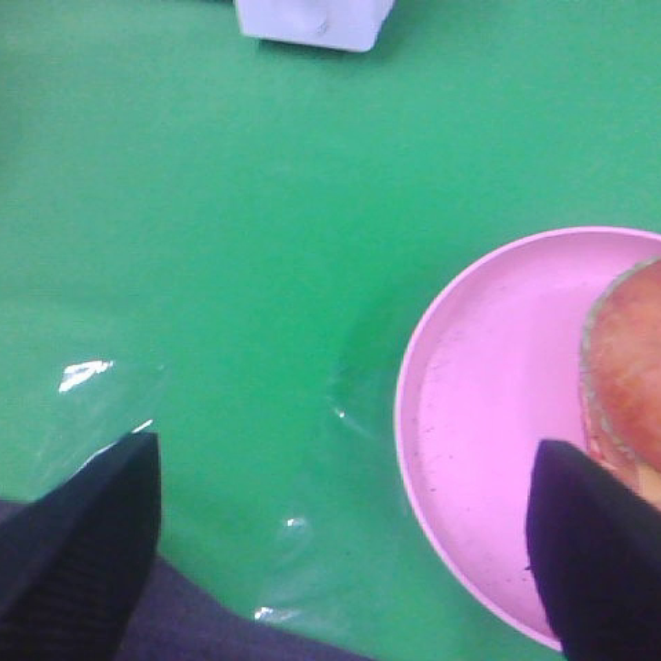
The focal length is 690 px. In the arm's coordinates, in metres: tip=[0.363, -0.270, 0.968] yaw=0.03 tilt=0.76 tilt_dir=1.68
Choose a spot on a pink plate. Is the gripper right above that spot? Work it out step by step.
Pink plate: at (486, 413)
Spot straight below the gripper: (372, 553)
Offset right in the image ≈ 0.057 m
Offset up in the image ≈ 0.063 m
Image right, in the arm's axes = (cos(yaw), sin(yaw)) = (cos(0.03), sin(0.03)) = (1.000, 0.030)
Image up, in the arm's axes = (-sin(yaw), cos(yaw)) = (-0.030, 1.000)
Move = offset right × image right + offset up × image up = 0.057 × (1.000, 0.030) + 0.063 × (-0.030, 1.000) = (0.055, 0.065) m
Goal = tip + move = (0.363, -0.270) + (0.055, 0.065) = (0.418, -0.205) m
Distance to move = √(0.055² + 0.065²) = 0.085 m
Lined up (within 0.02 m)? 0.085 ≥ 0.02, so no
